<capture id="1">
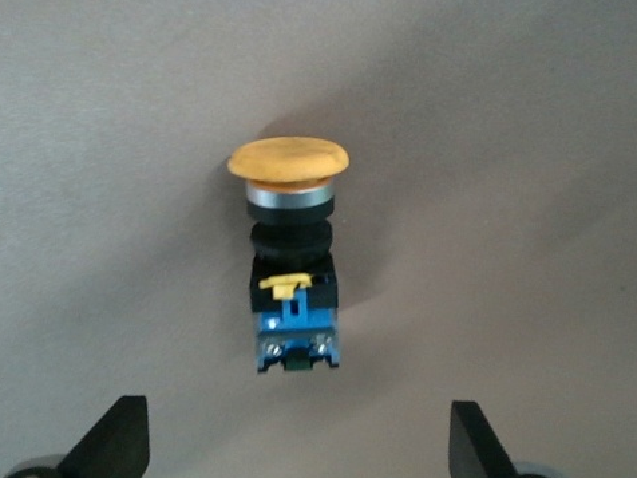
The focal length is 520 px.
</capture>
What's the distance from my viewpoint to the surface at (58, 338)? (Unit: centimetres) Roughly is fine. 21
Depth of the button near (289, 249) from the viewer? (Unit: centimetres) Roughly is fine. 17
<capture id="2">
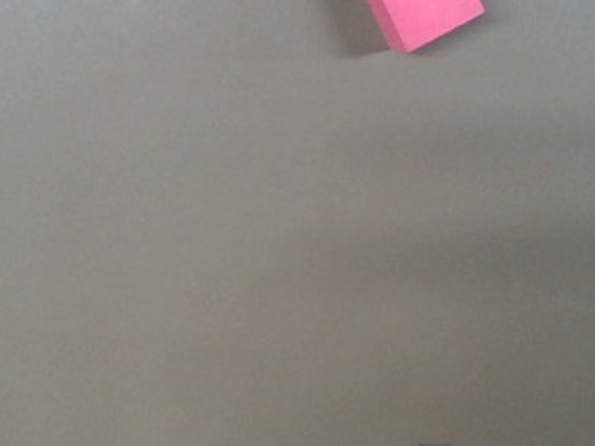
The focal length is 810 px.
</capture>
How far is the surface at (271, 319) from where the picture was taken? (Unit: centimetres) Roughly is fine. 67
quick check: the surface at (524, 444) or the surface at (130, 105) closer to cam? surface at (130, 105)
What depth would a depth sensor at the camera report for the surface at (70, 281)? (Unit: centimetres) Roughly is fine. 65
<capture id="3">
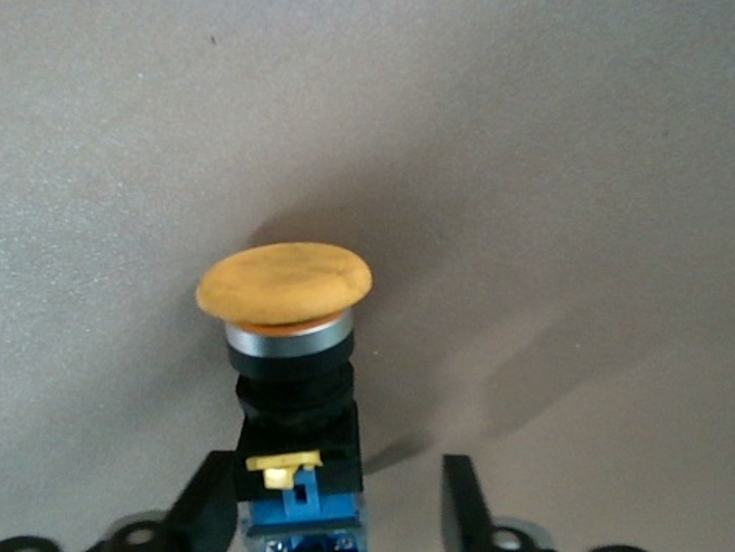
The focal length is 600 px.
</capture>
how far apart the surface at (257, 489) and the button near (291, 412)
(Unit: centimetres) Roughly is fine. 2
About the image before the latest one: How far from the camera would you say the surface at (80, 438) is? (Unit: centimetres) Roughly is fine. 68
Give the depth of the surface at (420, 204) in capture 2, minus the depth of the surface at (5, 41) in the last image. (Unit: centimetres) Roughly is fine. 52
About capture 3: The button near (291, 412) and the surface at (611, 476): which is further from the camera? surface at (611, 476)
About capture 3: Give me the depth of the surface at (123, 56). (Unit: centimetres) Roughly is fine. 13
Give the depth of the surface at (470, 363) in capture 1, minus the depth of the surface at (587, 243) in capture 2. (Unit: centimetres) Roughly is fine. -44
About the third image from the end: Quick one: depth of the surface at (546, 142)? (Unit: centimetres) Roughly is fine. 19
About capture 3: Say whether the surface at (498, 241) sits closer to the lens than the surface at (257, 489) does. No.
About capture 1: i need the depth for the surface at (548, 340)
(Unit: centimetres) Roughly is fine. 23
